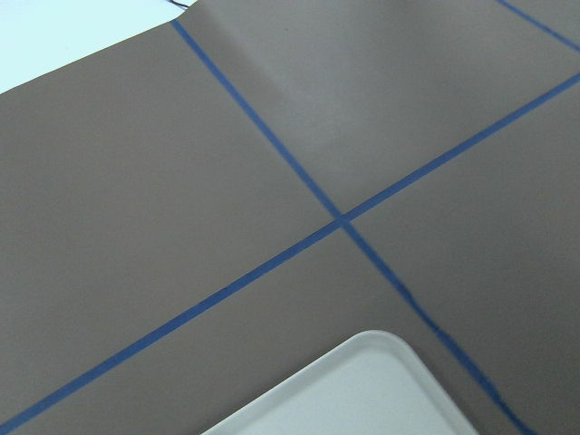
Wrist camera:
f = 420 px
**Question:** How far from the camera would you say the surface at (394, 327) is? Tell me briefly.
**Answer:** It's about 371 mm away.

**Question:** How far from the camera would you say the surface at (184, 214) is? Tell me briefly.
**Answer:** It's about 440 mm away.

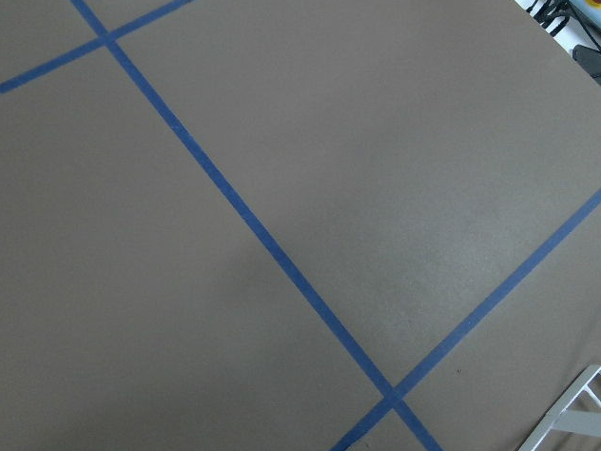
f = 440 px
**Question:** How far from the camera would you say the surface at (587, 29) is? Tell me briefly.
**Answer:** It's about 623 mm away.

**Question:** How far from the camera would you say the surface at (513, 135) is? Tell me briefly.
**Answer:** It's about 437 mm away.

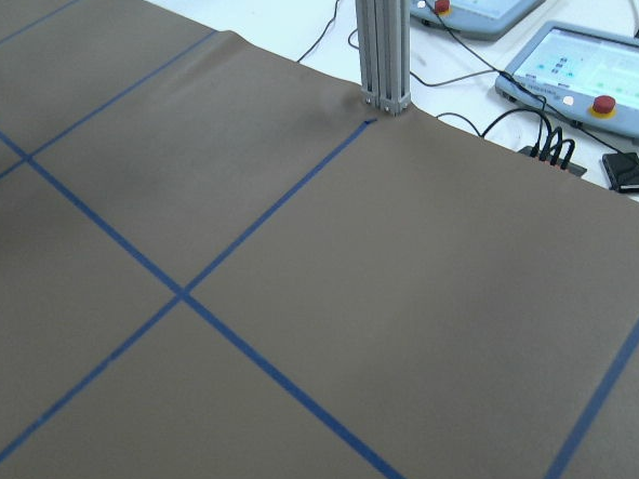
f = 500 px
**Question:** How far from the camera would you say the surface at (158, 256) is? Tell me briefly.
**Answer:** It's about 622 mm away.

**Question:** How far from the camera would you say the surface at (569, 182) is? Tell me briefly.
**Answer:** It's about 612 mm away.

